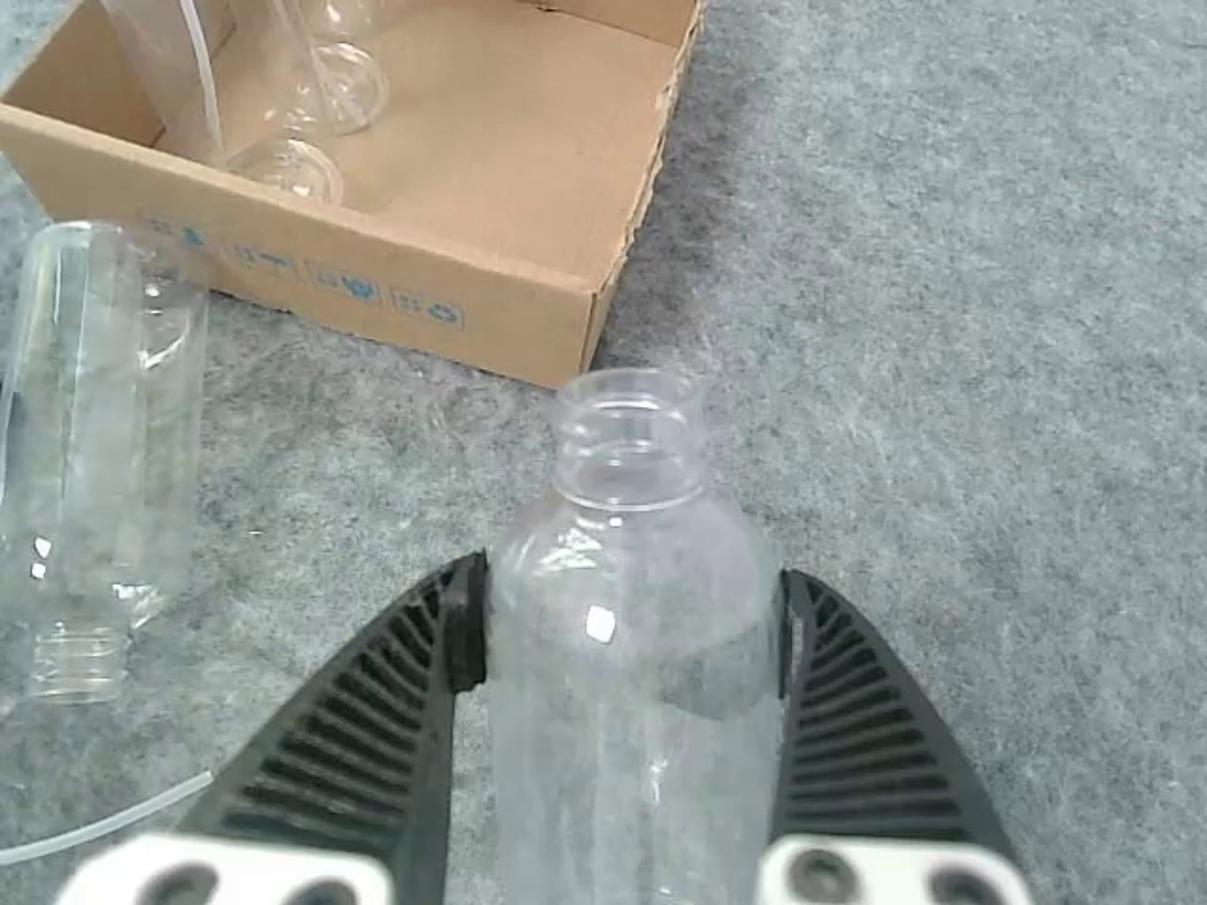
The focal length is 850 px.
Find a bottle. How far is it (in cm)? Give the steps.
Location: (634, 611)
Edges: (489, 637), (779, 637)
Apparent size = 779 - 489 = 290 px
True size ≈ 4.6 cm
Depth = focal length * true size / apparent size = 850 * 4.6 / 290 = 13.5 cm
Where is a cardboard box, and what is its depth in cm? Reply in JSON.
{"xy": [429, 244], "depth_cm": 20.5}
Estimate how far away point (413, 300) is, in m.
0.226
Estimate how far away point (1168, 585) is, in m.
0.240
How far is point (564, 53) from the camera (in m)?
0.313
